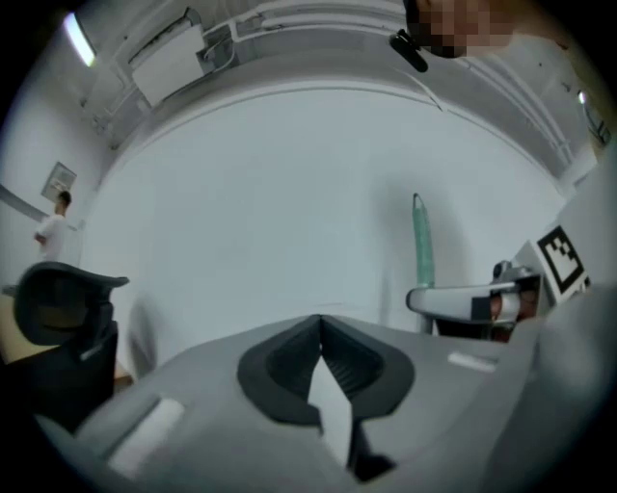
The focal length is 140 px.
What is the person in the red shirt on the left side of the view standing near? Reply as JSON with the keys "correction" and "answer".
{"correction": "The person on the left is wearing a white shirt, not a red one.", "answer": "a pale wall"}
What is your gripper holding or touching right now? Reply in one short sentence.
A thin, flat white piece appears to be between my gripper's dark jaws.
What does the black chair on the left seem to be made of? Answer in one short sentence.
The black chair seems to be made at least partly of plastic.
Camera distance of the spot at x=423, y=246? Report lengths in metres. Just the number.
0.147
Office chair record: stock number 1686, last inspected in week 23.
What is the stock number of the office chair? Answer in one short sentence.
The office chair's stock number is 1686.
